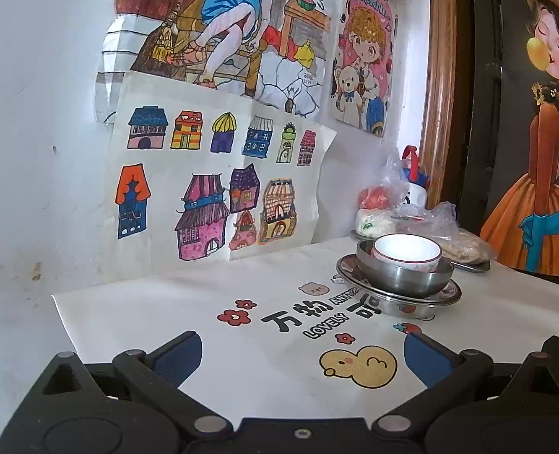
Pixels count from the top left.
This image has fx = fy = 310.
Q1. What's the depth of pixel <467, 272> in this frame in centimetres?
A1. 51.7 centimeters

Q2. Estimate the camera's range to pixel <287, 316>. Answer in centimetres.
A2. 31.1 centimeters

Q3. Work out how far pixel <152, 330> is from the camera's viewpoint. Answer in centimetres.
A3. 25.2 centimeters

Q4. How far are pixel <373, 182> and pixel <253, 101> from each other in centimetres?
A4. 38.9 centimeters

